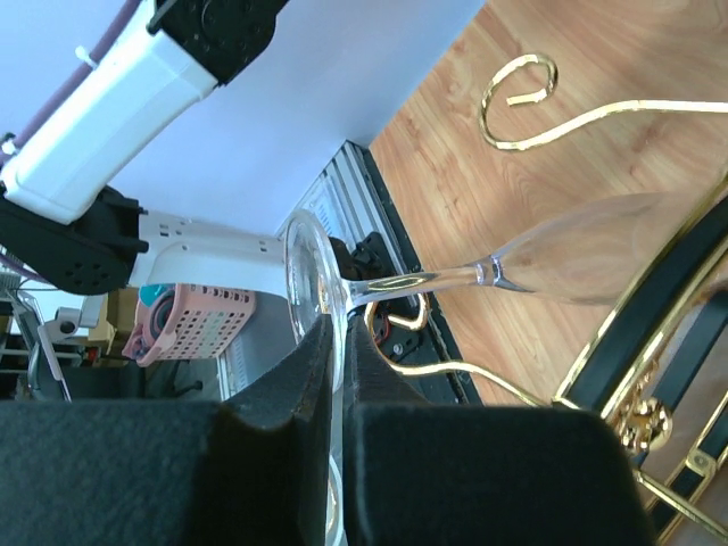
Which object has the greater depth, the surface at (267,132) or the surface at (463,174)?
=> The surface at (267,132).
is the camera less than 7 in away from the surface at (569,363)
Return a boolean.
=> False
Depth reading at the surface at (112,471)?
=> 1.2 in.
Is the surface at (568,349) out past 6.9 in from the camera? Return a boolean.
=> True
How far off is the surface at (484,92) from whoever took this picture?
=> 22.4 in.
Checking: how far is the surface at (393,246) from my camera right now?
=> 25.8 in.
